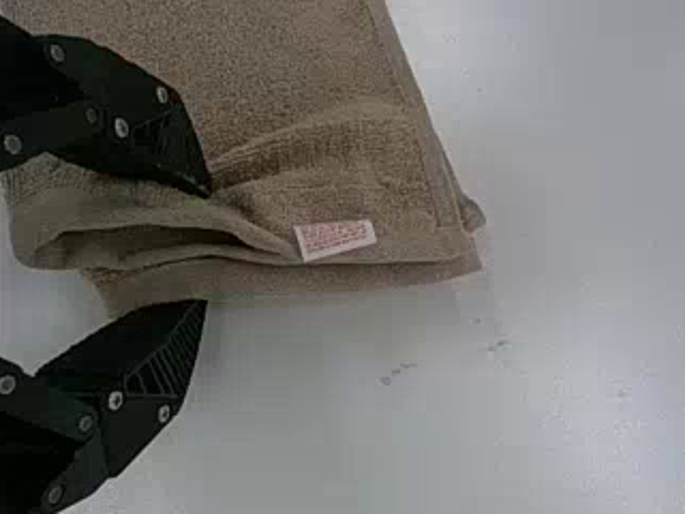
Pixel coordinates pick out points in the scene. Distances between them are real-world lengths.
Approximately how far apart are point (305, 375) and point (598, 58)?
261mm

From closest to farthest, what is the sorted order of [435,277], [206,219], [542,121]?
[206,219] → [435,277] → [542,121]

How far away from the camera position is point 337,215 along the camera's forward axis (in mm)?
194

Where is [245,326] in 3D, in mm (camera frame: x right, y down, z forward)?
(-40, 29, 195)

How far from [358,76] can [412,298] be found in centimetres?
11.4

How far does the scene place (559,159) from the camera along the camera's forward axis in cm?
24.9

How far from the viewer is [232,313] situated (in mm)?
196

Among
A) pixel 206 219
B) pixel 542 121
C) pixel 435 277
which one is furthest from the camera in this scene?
pixel 542 121

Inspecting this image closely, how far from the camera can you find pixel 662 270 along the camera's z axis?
237mm

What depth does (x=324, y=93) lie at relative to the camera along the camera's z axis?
0.734 feet

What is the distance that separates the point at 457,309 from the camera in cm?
21.2

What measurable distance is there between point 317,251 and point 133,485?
0.107 meters

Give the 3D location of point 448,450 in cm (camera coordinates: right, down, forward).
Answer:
(4.4, 8.1, 19.1)

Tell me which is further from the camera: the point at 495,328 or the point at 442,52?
the point at 442,52

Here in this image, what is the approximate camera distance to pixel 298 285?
0.192 m

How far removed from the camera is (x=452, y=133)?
9.54 inches

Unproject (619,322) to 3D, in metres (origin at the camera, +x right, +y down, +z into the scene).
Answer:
(0.139, 0.033, 0.224)

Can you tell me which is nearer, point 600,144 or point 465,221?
point 465,221

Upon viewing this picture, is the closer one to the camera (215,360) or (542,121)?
(215,360)

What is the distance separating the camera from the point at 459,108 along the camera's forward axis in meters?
0.249

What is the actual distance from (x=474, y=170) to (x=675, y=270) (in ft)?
0.405

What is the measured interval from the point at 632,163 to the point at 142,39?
268 mm
